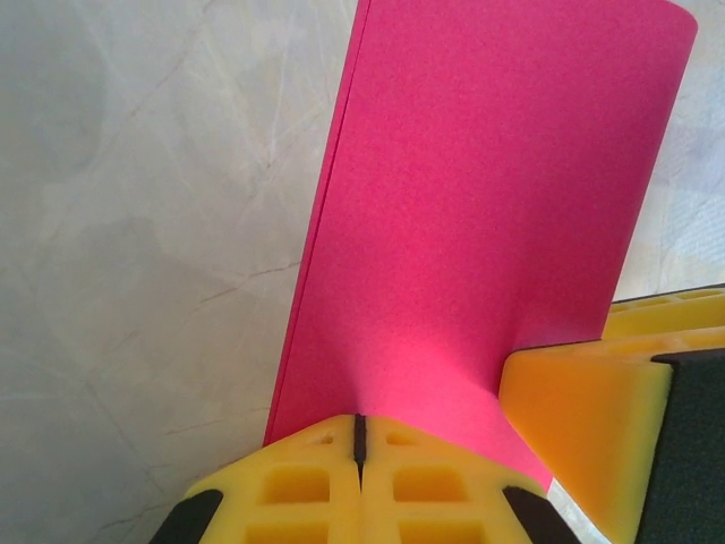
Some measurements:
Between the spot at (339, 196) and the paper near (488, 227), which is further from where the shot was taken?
paper near (488, 227)
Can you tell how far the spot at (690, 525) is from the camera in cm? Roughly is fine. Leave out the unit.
7
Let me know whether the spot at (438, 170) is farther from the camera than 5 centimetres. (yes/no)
Yes.
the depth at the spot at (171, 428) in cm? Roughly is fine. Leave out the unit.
7
